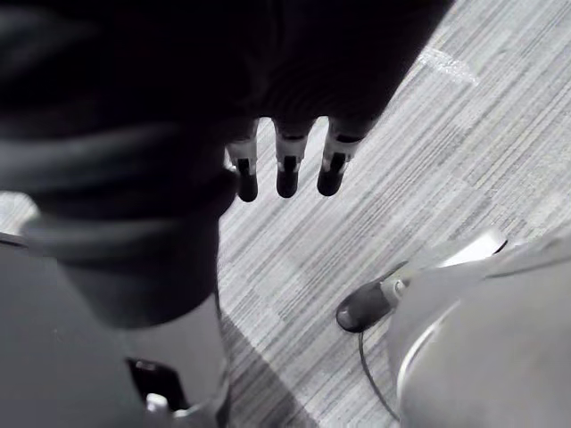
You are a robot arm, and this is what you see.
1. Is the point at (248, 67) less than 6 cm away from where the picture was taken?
Yes.
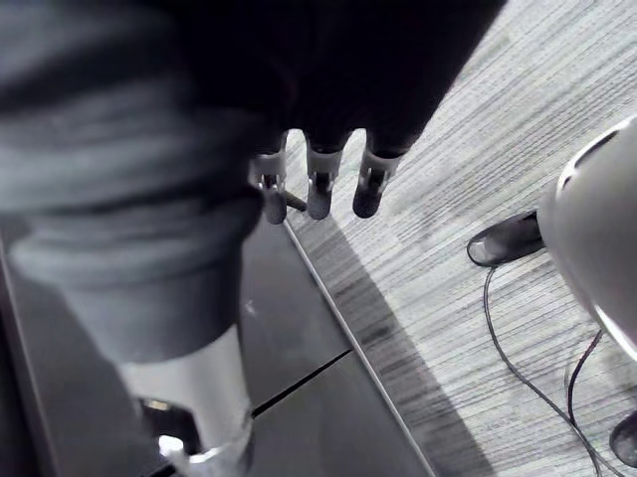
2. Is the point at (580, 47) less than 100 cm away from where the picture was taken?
Yes.
